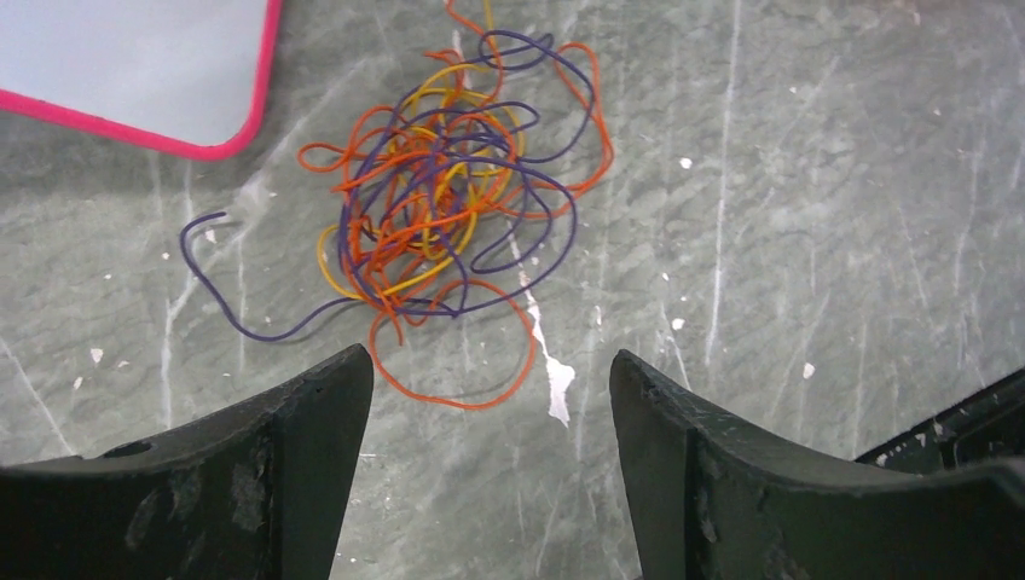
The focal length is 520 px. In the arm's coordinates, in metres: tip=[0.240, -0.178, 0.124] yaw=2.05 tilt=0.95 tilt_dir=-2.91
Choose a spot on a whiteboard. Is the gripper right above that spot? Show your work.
Whiteboard: pixel (121, 61)
Going straight down, the gripper lands at: (420, 332)
Offset right in the picture: about -0.114 m
Offset up in the picture: about 0.097 m
Picture right, in the arm's axes = (cos(yaw), sin(yaw)) = (cos(2.05), sin(2.05)) = (-0.461, 0.887)
Picture up, in the arm's axes = (-sin(yaw), cos(yaw)) = (-0.887, -0.461)
Move = offset right * picture right + offset up * picture up = -0.114 * (-0.461, 0.887) + 0.097 * (-0.887, -0.461) = (-0.033, -0.146) m
Target = tip + move = (0.240, -0.178) + (-0.033, -0.146) = (0.207, -0.324) m
Length of the move = sqrt((-0.033)^2 + (-0.146)^2) = 0.150 m
Lined up (within 0.02 m)? 0.150 >= 0.02, so no
